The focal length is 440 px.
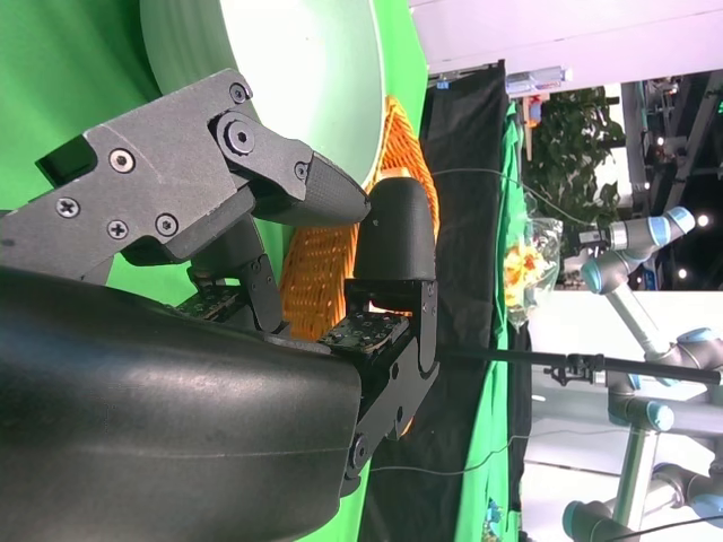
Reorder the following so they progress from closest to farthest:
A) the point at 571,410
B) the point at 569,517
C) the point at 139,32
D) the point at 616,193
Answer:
the point at 139,32, the point at 569,517, the point at 571,410, the point at 616,193

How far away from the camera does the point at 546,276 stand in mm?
1051

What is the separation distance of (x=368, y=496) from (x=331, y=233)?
2.251ft

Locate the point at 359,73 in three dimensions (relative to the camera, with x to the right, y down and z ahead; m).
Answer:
(-0.005, -0.163, 0.363)

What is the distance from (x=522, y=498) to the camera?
1684 mm

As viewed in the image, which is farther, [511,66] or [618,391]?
[511,66]

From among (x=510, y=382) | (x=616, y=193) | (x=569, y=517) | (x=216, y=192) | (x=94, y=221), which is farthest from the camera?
(x=616, y=193)

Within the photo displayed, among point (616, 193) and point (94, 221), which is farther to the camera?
point (616, 193)

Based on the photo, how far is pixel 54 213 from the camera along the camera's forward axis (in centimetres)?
7.8

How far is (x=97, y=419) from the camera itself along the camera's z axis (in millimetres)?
64

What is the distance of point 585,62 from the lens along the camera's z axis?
2.454m

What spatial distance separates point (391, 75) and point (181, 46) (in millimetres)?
451

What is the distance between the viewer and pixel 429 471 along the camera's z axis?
83.8 centimetres

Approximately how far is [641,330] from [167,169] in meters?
1.715

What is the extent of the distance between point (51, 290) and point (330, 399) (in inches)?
2.34

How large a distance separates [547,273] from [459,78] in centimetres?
62.1

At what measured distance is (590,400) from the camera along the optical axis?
4.891 feet

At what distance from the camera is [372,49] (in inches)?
14.01

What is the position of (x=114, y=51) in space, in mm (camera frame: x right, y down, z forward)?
(-136, -118, 235)

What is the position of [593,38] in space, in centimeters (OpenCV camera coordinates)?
(122.0, -124.1, 233.0)

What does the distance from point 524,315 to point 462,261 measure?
0.220 metres

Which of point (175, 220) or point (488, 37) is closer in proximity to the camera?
point (175, 220)

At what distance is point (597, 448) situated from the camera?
64.93 inches
